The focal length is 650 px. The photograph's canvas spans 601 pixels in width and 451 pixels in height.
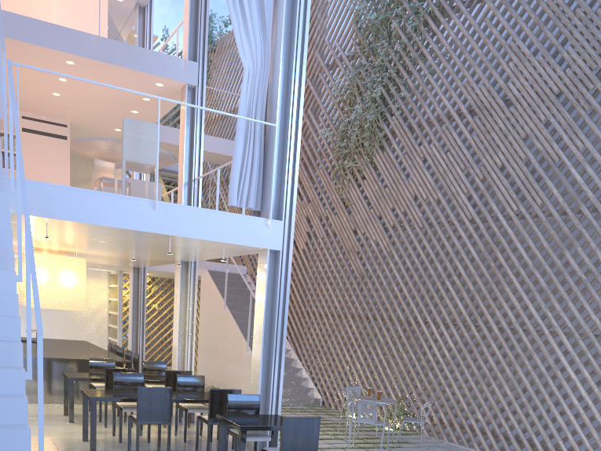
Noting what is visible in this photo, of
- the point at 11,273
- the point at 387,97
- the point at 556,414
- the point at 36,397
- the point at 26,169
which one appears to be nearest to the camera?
the point at 11,273

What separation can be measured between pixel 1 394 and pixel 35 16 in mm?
5041

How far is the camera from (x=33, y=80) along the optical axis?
6166 millimetres

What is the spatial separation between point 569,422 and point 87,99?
4.93 metres

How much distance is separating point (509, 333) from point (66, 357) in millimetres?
3511

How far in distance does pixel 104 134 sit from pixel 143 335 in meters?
2.11

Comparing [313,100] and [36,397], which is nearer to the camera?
[36,397]

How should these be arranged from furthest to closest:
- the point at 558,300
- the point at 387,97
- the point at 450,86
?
the point at 387,97, the point at 450,86, the point at 558,300

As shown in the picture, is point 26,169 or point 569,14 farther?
point 26,169

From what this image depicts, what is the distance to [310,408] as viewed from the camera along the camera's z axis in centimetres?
603

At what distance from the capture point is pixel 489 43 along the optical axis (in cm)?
532

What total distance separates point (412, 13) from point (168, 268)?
3.51m

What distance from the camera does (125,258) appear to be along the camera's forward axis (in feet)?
19.7

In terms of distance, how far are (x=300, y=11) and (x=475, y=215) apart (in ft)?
6.14

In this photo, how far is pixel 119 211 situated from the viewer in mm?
3646

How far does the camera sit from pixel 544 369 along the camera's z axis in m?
4.27

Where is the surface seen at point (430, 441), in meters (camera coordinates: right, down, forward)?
(1.02, 1.59, 4.79)

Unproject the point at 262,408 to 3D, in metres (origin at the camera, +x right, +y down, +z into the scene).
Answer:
(-0.25, 1.10, 3.96)

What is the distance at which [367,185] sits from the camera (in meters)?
6.29

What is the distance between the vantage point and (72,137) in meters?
7.97

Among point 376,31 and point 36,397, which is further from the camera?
point 376,31

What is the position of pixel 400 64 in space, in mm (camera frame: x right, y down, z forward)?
(831, -1231, 6172)

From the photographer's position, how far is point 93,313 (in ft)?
29.3
